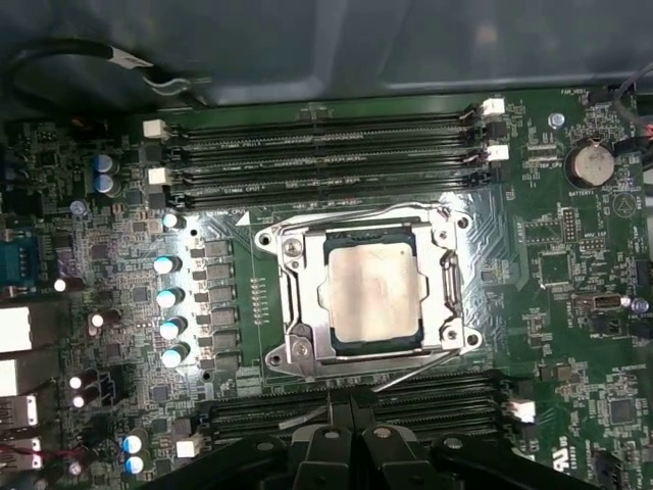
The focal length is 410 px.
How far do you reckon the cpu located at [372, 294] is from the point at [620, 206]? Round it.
5 inches
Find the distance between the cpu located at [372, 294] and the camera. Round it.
7 inches
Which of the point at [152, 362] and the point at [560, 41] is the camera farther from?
The point at [152, 362]
